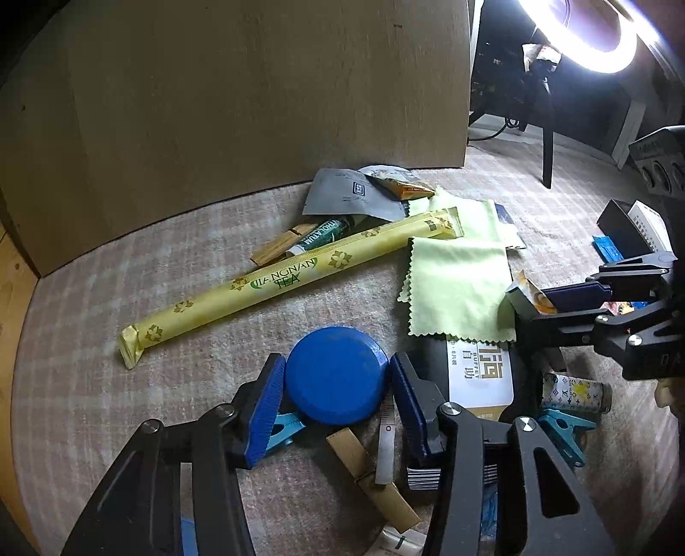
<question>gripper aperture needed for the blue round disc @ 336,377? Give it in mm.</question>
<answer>Approx. 44 millimeters</answer>
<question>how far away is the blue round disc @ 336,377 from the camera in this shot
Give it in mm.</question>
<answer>Approx. 110 millimeters</answer>
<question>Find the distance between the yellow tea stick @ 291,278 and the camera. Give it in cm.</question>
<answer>Approx. 14.7 centimeters</answer>
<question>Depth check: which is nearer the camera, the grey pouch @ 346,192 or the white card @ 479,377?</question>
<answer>The white card</answer>
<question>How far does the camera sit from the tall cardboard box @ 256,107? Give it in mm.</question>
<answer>Approx. 166 millimeters</answer>
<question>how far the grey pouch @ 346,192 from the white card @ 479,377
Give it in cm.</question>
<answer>Approx. 14.6 centimeters</answer>
